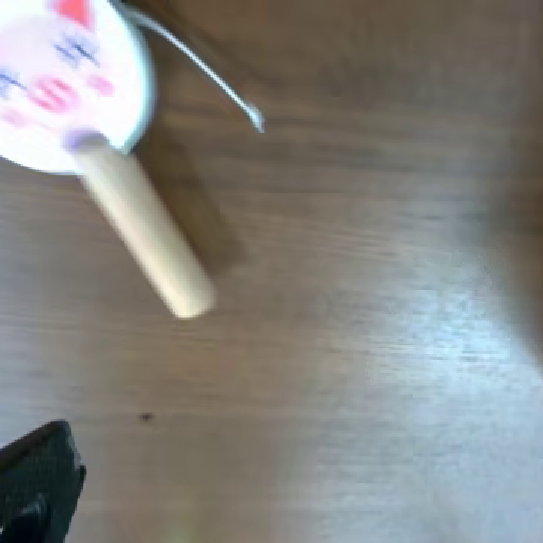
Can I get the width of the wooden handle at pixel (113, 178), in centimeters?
1.5 centimeters
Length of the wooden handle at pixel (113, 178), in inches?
2.4 inches
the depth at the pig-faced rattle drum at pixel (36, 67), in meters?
0.115 meters
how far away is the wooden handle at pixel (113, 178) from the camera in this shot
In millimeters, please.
131 millimeters
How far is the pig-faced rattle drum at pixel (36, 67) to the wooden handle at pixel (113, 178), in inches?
1.2 inches
